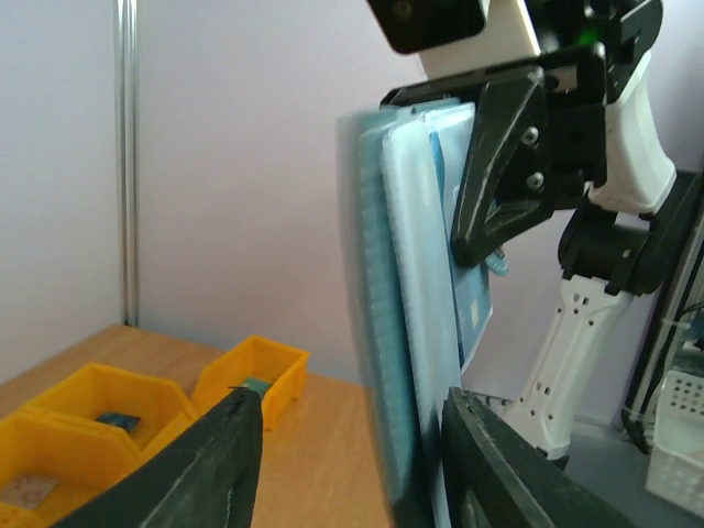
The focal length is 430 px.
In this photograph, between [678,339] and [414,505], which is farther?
[678,339]

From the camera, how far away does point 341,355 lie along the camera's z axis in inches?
33.83

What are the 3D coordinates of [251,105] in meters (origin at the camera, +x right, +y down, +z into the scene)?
(-0.175, -0.280, 0.772)

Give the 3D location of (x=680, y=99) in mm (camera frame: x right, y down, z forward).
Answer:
(477, -231, 613)

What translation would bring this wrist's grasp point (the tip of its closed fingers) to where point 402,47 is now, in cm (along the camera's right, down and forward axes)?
(2.3, -12.9, 9.6)

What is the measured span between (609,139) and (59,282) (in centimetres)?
84.3

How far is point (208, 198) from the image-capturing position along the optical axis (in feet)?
2.742

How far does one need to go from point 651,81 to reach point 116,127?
89.9 centimetres

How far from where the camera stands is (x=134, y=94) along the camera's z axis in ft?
2.650

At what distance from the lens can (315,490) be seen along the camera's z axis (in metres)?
0.562

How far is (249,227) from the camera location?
2.733ft

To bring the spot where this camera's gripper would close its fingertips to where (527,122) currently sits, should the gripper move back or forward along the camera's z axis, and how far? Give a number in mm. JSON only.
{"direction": "forward", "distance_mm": 67}

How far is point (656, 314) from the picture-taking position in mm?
703

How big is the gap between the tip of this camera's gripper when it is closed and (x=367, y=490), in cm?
55.1

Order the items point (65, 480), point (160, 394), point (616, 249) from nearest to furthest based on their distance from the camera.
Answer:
point (616, 249), point (65, 480), point (160, 394)

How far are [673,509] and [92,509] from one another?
0.806 meters

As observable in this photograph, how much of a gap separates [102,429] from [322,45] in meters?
0.649

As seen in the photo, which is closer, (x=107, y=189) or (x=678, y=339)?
(x=678, y=339)

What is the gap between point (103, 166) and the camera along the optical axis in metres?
0.802

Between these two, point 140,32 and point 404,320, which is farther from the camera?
point 140,32

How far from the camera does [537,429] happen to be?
0.458 metres

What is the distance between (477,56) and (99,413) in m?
0.690

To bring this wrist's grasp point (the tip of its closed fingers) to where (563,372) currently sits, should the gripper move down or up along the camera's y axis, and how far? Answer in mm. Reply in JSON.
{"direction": "down", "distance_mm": 84}

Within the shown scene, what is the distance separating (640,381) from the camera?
727mm

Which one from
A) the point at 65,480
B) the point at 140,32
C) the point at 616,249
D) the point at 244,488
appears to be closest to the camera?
the point at 244,488

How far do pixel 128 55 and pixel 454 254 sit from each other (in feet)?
2.818

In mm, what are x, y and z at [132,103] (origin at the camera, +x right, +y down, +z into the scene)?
(-409, -297, 809)
